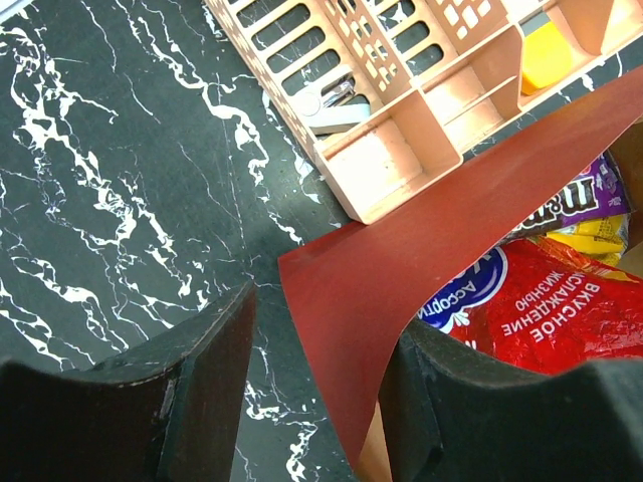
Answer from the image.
The real-world distance between the point at <220, 328> and the point at <115, 343> is approximately 13.0 inches.
Of the point at <151, 144> and the point at <220, 328>, the shallower in depth is the point at <220, 328>.
The estimated distance from the point at <72, 173> to the point at <554, 97> is 17.7 inches.
The range from the camera to the point at <72, 173> is 14.1 inches.
The distance of the point at <151, 144> from the point at <381, 19> is about 9.3 inches.
The estimated depth of the point at <381, 19> from the camera is 13.8 inches.
